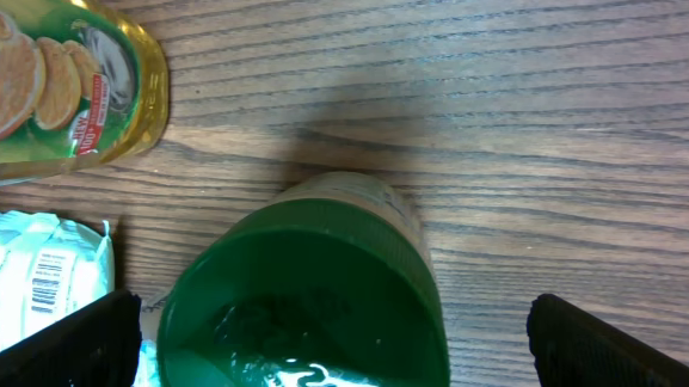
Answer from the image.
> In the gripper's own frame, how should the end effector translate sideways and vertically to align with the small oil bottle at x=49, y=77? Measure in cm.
You'd move 8.3 centimeters to the left and 5.0 centimeters up.
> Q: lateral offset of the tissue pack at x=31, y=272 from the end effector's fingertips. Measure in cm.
12.9 centimeters to the left, approximately.
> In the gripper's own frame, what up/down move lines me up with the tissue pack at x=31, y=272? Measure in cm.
In gripper coordinates, the vertical correction needed to align with the tissue pack at x=31, y=272 is 3.3 centimeters down.
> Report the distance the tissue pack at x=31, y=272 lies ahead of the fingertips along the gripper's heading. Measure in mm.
53 millimeters more.
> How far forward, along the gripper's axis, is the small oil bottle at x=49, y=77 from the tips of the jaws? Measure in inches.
Something like 1.4 inches.
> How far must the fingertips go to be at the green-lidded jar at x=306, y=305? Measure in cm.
Around 1.7 centimeters to the green-lidded jar at x=306, y=305.
